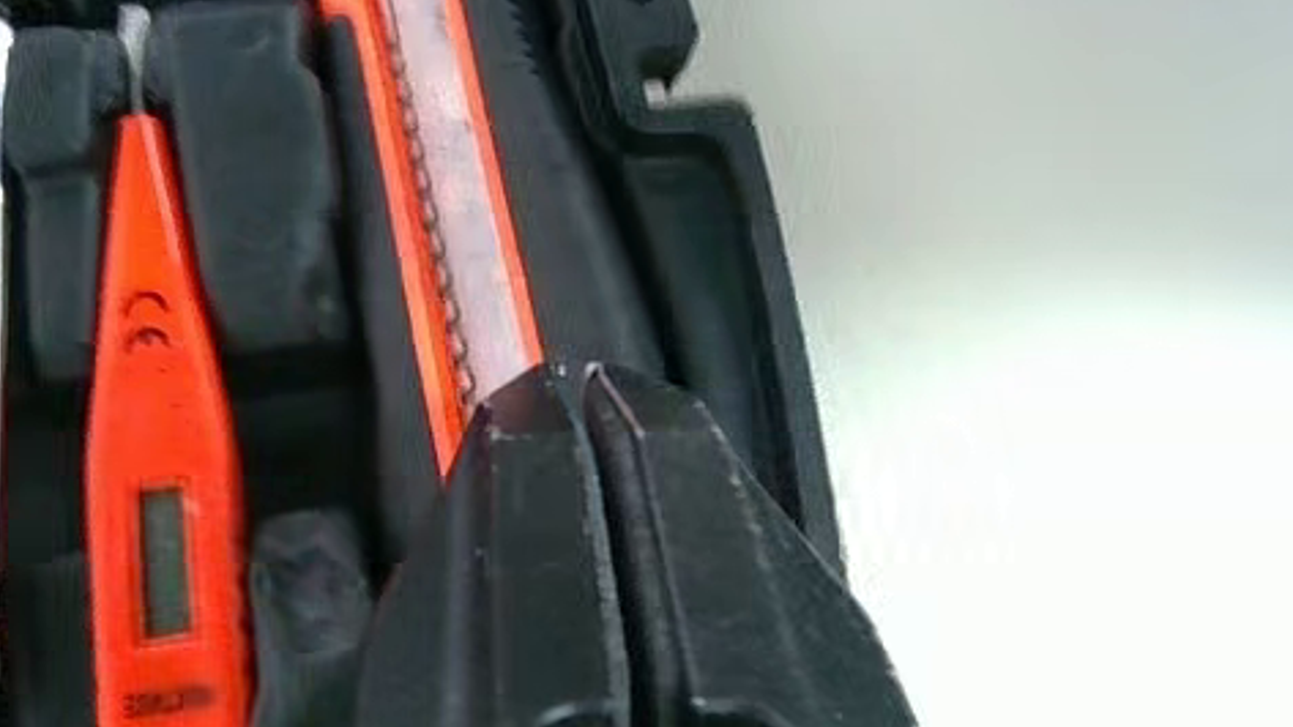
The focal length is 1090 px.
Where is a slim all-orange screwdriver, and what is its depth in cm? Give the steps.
Location: (165, 594)
Edge pixels: (89, 506), (242, 498)
Size in the image = √((242 − 89)² + (506 − 498)²) = 153 px
Real size ≈ 1.7 cm
Distance = focal length × real size ÷ size in the image = 1090 × 1.7 ÷ 153 = 12.1 cm
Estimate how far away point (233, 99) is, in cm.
14.3
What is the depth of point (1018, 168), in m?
0.163
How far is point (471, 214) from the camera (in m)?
0.137
